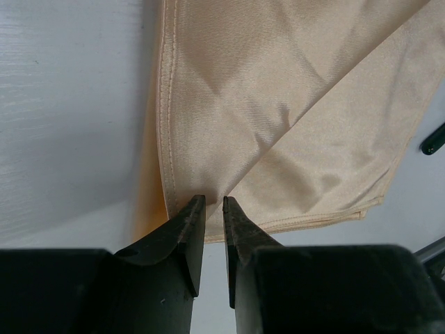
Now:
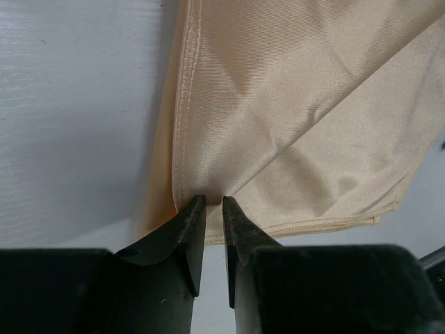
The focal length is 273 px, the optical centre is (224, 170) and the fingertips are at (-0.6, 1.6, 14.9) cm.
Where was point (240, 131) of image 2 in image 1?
[224, 134]
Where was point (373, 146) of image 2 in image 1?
[352, 144]
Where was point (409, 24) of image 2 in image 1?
[373, 31]
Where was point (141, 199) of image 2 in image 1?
[132, 199]
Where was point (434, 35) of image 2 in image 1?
[401, 38]
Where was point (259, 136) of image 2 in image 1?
[242, 138]
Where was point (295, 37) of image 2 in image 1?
[268, 47]
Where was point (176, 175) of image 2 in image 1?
[165, 177]
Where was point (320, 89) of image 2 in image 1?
[293, 93]
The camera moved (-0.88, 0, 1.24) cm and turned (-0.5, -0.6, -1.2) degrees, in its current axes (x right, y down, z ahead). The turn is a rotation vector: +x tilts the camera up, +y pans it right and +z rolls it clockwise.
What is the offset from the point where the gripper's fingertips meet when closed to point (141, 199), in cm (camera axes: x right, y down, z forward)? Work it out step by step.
Match in image 1: (132, 199)
Lens distortion: small
Corrected for the turn = (132, 199) rotated by (0.5, 0.6, 1.2) degrees = (135, 195)
Parallax in x = 135 - 141 = -6 px, too small to triangulate
Depth by eye ≈ 14.6 cm
Right of the camera = (x - centre x) * depth / focal length = (141 - 224) * 14.6 / 273 = -4.4 cm
Down from the camera = (y - centre y) * depth / focal length = (199 - 170) * 14.6 / 273 = 1.6 cm
Offset = (right, down, depth) - fingertips = (-4.4, 1.6, 14.6) - (-0.6, 1.6, 14.9) = (-3.8, 0.0, -0.3) cm
Between the fingers? maybe
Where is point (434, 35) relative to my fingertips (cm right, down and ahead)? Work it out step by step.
Match in image 1: (401, 38)
Lens distortion: small
Corrected for the turn = (401, 38) rotated by (0.5, 0.6, 1.2) degrees = (409, 38)
Parallax in x = 409 - 434 = -25 px
Pixels from centre = 409 - 224 = 185 px
Depth = (focal length * move right - pixels from centre * move ahead) / parallax = (273 * (-0.88) - 185 * 1.24) / (-25) = (-240.24 - 229.4) / (-25) = -469.64 / (-25) = 18.8 cm
Right of the camera ≈ 14.6 cm
Down from the camera ≈ -9.5 cm
Offset = (right, down, depth) - fingertips = (14.6, -9.5, 18.8) - (-0.6, 1.6, 14.9) = (15.2, -11.1, 3.9) cm
Between the fingers? no
